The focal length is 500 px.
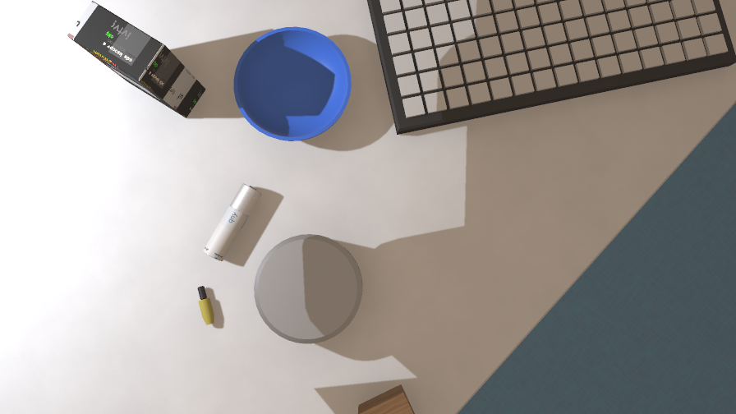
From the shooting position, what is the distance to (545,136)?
1.446 feet

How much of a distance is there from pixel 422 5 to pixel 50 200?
0.363 m

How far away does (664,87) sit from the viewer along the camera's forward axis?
1.463 ft

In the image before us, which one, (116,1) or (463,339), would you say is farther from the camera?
(116,1)

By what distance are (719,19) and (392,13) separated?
0.934 ft

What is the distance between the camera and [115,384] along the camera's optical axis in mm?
417

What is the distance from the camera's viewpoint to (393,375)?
41.8 cm

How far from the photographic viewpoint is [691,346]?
131.1 centimetres

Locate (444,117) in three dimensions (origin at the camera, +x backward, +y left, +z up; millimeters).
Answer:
(-428, -65, 76)

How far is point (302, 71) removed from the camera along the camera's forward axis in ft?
1.453

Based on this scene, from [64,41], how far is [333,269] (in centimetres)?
31.7

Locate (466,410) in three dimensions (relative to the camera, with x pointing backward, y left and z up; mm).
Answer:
(-1292, -251, -520)

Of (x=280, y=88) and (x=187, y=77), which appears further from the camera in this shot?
(x=280, y=88)

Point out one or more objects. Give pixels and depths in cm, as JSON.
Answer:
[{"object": "can", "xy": [308, 288], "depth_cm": 39.1}, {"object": "battery", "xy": [232, 222], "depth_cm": 41.4}, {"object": "bowl", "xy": [292, 84], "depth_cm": 44.2}, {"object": "plug", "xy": [205, 306], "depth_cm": 41.5}]

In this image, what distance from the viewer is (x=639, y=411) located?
129.2cm

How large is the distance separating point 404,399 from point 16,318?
32.9 centimetres

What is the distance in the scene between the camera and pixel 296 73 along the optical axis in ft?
1.452

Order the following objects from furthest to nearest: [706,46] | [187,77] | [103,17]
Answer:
[706,46]
[187,77]
[103,17]
